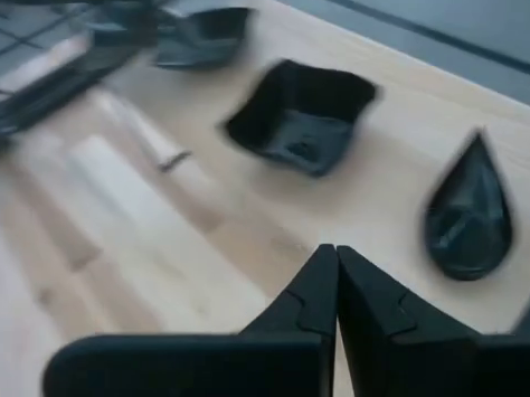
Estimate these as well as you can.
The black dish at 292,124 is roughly 8.0 cm across.
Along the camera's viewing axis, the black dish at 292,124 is 28.7 cm out.
